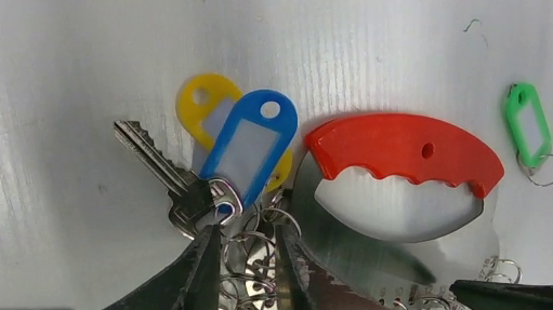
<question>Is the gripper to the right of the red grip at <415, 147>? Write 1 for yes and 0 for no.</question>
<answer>0</answer>
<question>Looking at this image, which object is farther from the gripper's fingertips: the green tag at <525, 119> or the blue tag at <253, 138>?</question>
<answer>the green tag</answer>
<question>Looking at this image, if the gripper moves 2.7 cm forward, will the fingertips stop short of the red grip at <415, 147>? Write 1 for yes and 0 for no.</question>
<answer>1</answer>
